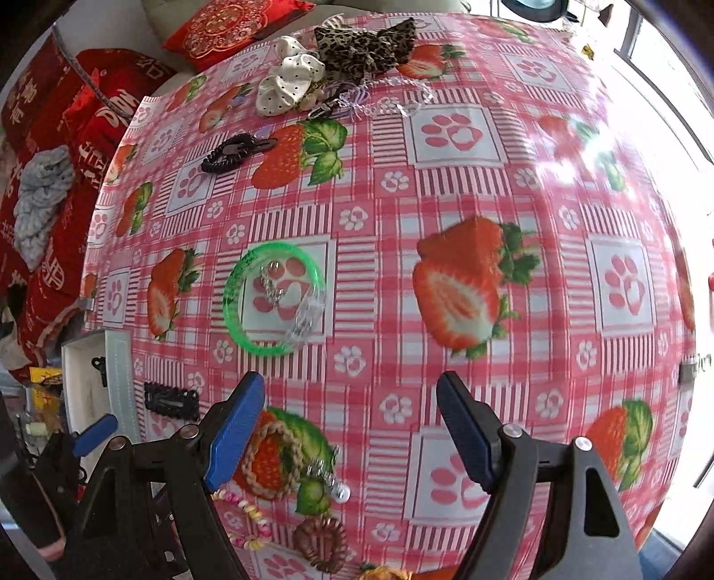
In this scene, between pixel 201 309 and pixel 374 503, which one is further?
pixel 201 309

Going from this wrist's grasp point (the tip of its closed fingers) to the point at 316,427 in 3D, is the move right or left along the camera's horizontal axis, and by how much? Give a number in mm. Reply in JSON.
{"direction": "left", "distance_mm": 23}

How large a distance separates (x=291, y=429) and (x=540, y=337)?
169mm

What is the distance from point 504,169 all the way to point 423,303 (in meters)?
0.118

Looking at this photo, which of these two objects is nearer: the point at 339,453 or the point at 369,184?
the point at 339,453

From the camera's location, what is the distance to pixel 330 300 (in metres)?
0.175

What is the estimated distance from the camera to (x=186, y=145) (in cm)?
26.1

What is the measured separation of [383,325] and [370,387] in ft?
0.127

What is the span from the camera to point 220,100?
26.5 centimetres

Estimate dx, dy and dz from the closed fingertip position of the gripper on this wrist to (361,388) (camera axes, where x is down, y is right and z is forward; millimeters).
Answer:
(14, 6, 32)

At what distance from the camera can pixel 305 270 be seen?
183 millimetres

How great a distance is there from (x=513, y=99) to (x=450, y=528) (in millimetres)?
346

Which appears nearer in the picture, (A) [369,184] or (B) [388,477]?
(B) [388,477]

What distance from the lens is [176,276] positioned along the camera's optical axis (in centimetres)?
21.8

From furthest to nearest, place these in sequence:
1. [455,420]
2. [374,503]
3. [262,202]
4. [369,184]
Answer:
1. [262,202]
2. [369,184]
3. [374,503]
4. [455,420]

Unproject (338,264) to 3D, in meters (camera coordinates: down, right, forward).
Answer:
(-0.026, -0.007, 0.178)

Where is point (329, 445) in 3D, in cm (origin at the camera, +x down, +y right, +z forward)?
(9.0, -1.3, 15.9)

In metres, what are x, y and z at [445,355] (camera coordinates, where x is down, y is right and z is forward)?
(0.030, 0.056, 0.151)

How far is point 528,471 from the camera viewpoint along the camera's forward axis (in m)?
0.045

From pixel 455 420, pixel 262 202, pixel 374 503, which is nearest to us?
pixel 455 420

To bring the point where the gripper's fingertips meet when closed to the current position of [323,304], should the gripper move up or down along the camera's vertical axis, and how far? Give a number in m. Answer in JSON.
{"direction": "up", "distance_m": 0.036}

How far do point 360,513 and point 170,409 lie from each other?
178mm

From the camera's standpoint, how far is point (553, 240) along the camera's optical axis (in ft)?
0.465

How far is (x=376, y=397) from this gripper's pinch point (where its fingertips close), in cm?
3.8

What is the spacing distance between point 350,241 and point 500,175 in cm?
12.0

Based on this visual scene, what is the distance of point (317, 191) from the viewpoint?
192mm

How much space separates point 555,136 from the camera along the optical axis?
149 millimetres
